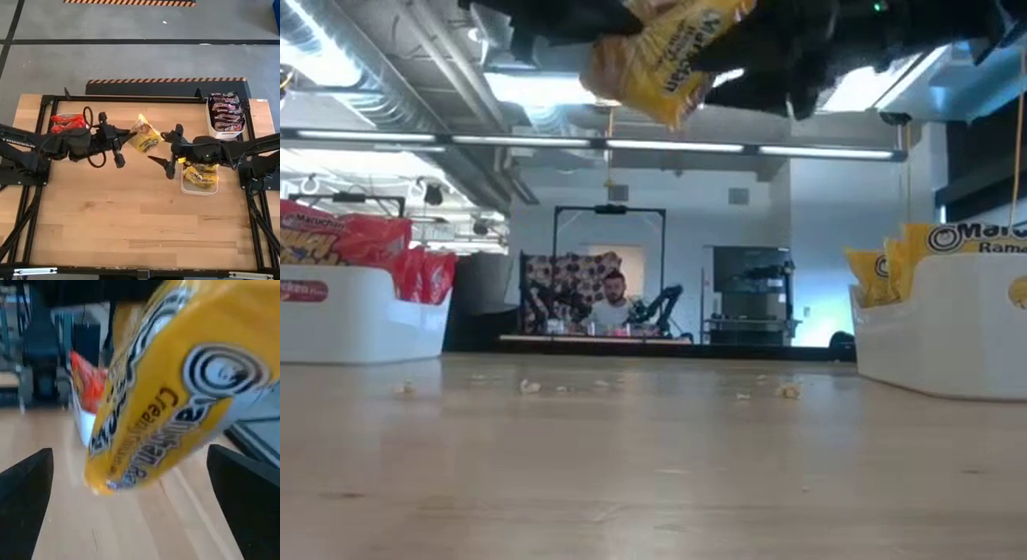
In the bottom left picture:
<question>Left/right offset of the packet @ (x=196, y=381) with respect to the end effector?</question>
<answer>0.015 m right.</answer>
